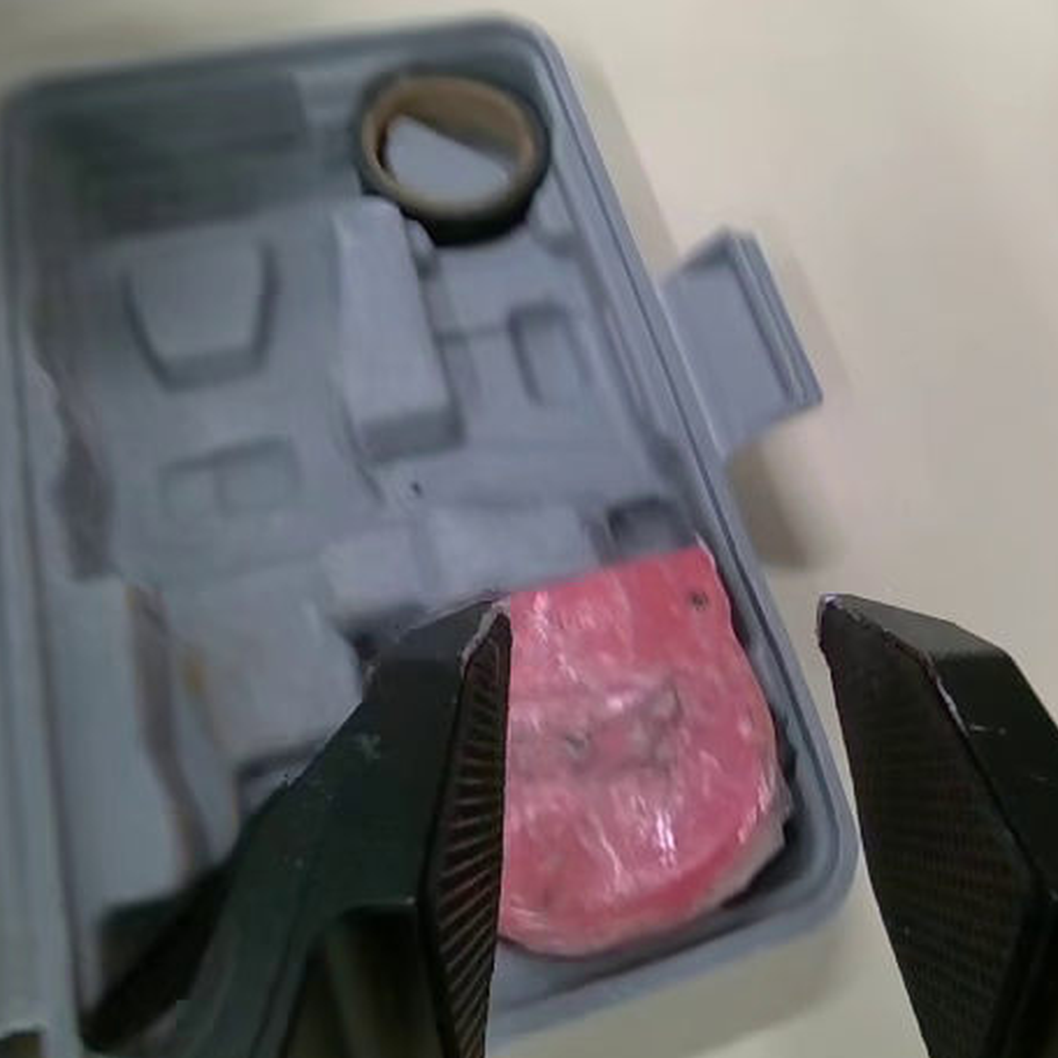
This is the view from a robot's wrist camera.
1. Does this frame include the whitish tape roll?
No
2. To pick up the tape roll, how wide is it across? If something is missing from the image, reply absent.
1.6 inches
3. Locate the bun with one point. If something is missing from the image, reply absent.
absent
